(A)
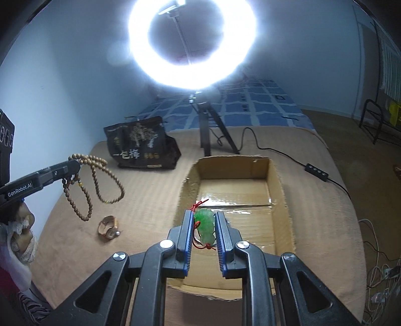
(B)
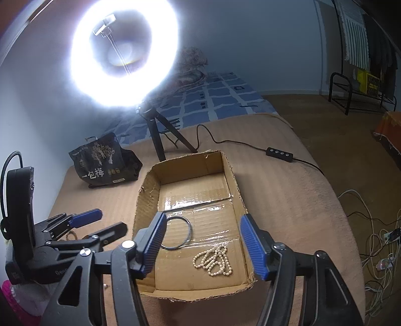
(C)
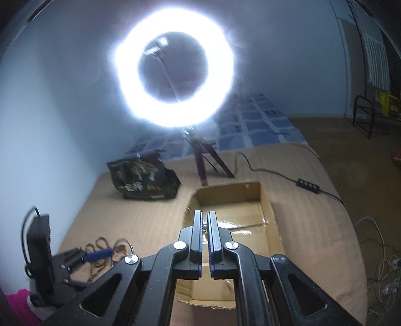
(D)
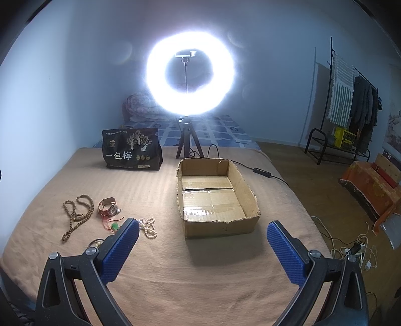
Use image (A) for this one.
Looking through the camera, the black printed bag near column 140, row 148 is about 41.5 cm away.
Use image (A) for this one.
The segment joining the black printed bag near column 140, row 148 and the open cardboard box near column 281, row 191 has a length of 37.2 cm.
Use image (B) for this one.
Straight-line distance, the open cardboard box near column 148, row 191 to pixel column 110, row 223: 14.7 cm.
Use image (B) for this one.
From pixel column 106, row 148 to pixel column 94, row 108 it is 72.9 cm.
